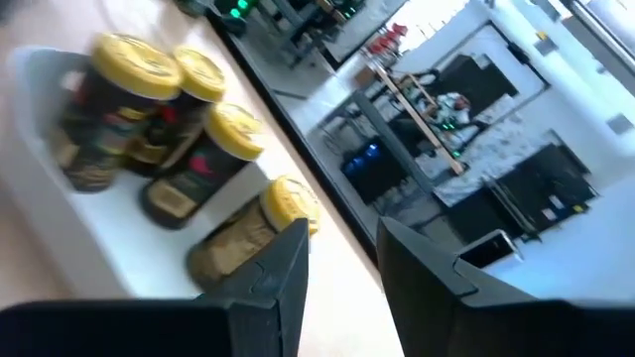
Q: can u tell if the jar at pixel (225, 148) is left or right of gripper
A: Left
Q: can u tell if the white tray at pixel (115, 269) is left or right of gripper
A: Left
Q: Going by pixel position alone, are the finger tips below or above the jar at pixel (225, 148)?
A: Below
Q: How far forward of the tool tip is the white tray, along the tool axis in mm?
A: 45mm
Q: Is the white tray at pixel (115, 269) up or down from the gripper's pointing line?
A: Down
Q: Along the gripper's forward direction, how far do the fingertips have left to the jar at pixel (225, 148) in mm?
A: 117mm
